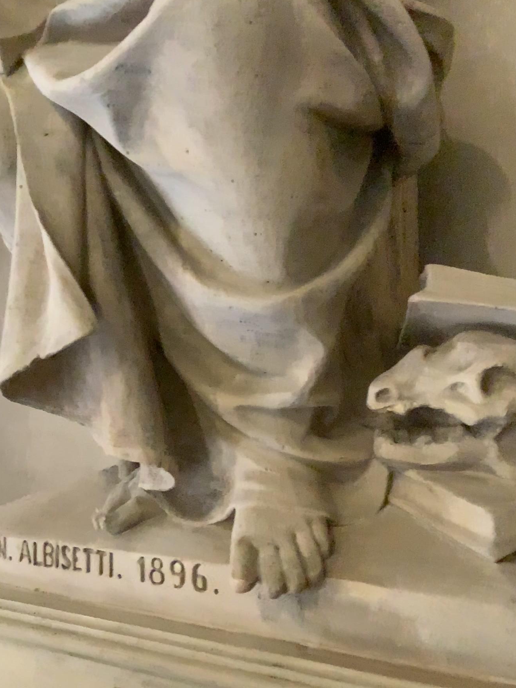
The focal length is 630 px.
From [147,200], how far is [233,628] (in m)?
0.88

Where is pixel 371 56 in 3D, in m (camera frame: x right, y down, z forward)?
(0.22, -0.56, 1.23)

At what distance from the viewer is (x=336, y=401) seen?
4.54 ft

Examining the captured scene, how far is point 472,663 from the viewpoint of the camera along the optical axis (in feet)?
3.43

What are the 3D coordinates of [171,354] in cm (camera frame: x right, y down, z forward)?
(-19, 2, 139)

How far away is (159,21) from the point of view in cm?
101

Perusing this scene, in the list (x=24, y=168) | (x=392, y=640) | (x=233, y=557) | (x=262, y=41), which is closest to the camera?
(x=262, y=41)

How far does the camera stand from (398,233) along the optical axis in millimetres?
1690

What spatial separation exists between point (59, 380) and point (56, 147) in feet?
1.61

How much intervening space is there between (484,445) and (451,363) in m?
0.17

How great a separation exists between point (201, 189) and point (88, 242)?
0.94ft

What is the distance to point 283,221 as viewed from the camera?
113cm

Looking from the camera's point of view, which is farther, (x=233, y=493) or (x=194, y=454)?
(x=194, y=454)

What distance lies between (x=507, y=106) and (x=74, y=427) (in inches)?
76.5

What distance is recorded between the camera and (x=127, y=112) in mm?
1112

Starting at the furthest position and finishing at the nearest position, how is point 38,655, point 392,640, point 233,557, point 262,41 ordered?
point 38,655 → point 233,557 → point 392,640 → point 262,41

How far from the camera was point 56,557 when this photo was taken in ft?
4.85

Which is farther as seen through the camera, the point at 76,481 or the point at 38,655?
the point at 76,481

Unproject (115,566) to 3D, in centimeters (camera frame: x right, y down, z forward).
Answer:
(-32, 50, 140)

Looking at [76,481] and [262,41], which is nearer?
[262,41]

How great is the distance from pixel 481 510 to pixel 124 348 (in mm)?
740

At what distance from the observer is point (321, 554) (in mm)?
1187

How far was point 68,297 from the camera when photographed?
1.19m
